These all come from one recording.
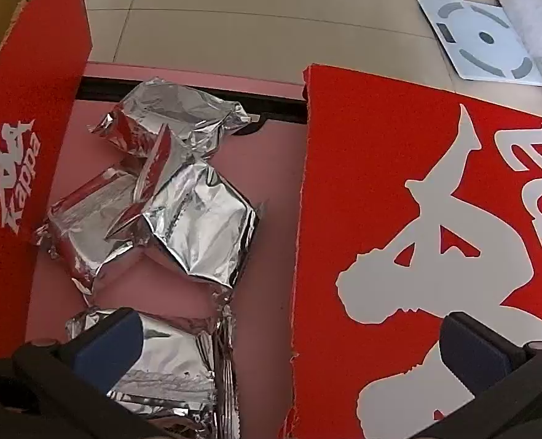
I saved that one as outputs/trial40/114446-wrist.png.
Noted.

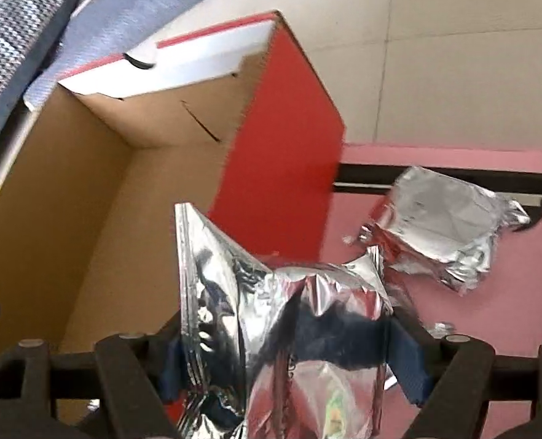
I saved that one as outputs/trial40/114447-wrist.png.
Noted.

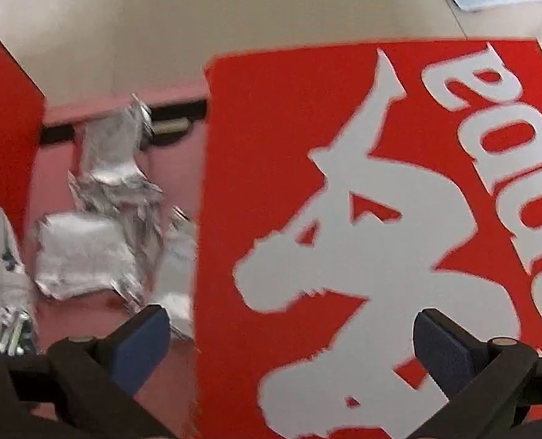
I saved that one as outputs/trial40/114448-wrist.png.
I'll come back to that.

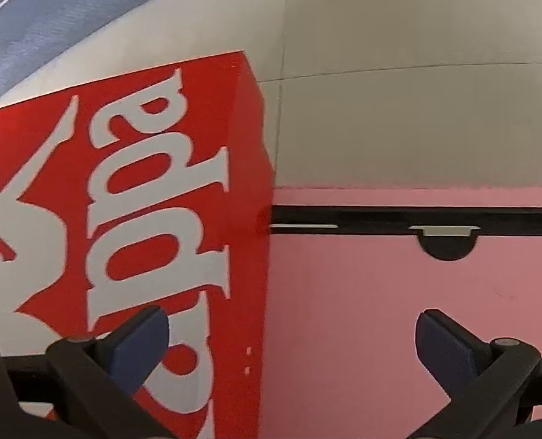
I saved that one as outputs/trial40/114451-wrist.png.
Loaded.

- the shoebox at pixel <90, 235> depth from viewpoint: 22.2 cm.
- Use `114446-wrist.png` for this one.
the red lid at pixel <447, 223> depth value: 26.0 cm.
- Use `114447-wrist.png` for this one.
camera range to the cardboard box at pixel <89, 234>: 40.5 cm.
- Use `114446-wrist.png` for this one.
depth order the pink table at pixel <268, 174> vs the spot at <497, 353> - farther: The pink table at pixel <268, 174>.
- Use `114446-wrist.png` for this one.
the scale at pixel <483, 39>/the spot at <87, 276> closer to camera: The spot at <87, 276>.
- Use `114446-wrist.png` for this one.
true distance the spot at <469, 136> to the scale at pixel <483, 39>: 68.4 cm.
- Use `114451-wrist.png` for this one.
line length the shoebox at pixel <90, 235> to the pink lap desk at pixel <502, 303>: 25.3 cm.
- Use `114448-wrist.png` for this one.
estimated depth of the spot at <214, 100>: 29.3 cm.
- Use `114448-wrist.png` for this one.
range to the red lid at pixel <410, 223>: 24.0 cm.
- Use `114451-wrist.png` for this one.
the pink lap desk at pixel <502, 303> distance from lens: 27.1 cm.
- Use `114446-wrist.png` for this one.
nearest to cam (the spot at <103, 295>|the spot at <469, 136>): The spot at <103, 295>.
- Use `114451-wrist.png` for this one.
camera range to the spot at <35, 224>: 23.8 cm.
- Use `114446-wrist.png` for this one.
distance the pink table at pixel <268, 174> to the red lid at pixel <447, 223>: 12.2 cm.
